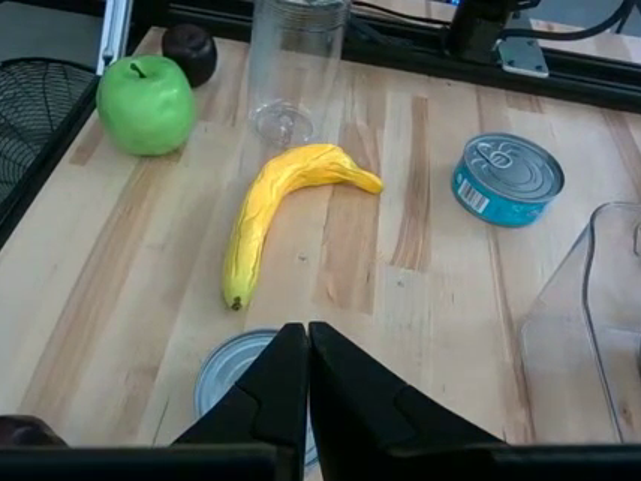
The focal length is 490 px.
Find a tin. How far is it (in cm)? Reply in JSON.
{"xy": [506, 179], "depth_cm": 40.2}
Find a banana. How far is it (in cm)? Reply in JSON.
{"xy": [310, 165], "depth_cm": 39.5}
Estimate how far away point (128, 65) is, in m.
0.380
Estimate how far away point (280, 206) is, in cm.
40.2
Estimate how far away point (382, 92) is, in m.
0.515
